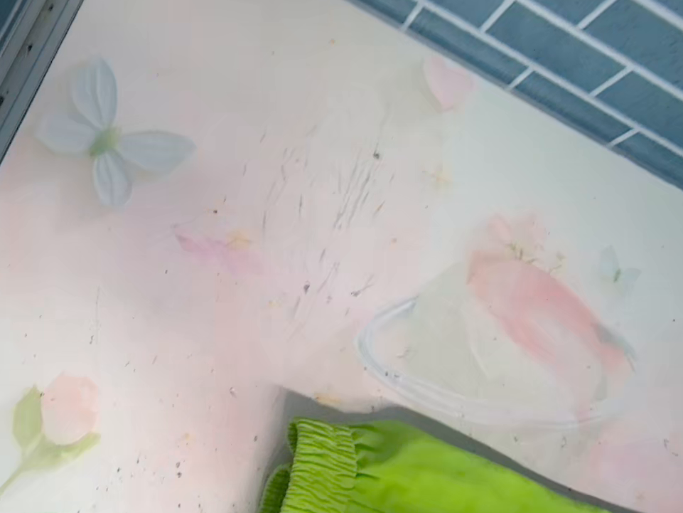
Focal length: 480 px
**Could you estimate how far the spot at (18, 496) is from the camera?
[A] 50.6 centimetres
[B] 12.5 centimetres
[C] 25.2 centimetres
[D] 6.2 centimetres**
[C]

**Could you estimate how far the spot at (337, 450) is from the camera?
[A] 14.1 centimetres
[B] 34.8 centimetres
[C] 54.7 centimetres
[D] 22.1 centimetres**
[B]

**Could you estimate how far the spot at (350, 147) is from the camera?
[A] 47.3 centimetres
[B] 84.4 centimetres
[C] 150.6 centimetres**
[A]

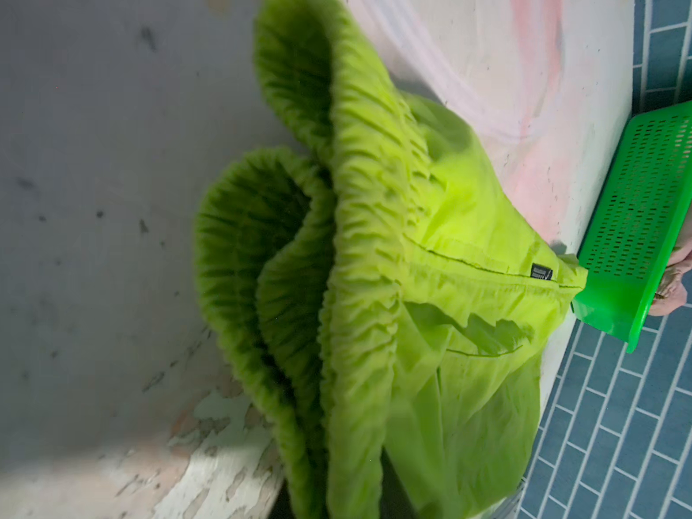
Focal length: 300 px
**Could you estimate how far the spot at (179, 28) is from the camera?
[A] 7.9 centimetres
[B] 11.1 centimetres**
[A]

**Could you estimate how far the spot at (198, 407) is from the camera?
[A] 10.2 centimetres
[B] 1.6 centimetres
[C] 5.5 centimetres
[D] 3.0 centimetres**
[A]

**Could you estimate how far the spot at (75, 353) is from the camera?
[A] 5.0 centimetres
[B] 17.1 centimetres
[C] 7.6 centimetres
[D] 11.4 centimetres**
[C]

